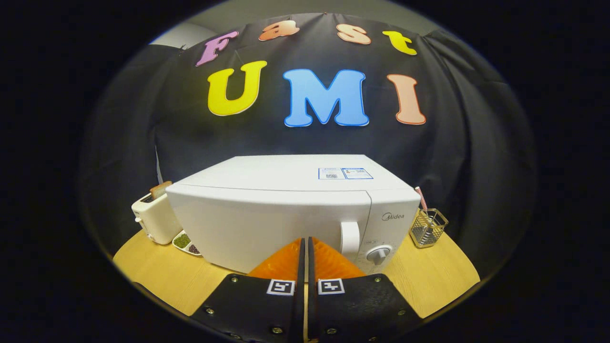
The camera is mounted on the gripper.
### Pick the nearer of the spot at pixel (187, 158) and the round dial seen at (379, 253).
Going with the round dial seen at (379, 253).

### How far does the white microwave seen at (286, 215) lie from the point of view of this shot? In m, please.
0.162 metres.

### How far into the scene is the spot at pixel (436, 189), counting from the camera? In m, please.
Estimated at 0.530 metres.

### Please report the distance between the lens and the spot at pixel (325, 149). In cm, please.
The depth is 60.5 centimetres.

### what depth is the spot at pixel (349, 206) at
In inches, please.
Somewhere near 6.1 inches.

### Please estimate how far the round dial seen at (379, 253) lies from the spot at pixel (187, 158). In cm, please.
Around 90.7 centimetres.

